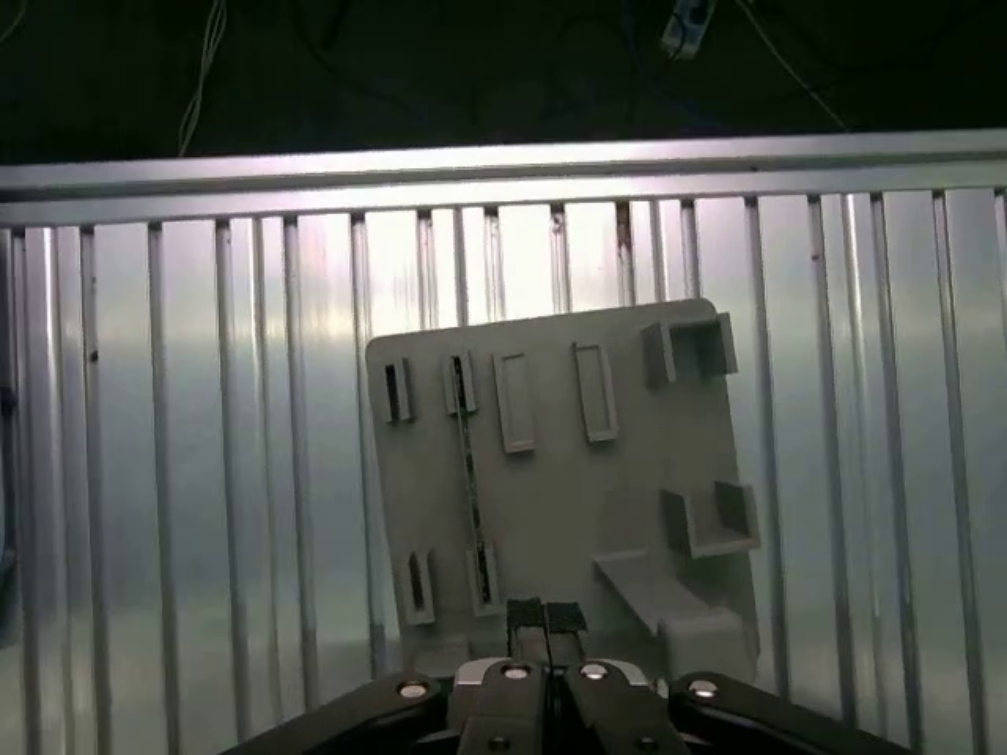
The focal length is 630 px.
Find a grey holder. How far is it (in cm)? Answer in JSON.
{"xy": [557, 463], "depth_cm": 35.9}
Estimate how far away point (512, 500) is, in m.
0.36
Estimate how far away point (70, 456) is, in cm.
35.8
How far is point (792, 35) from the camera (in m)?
1.23
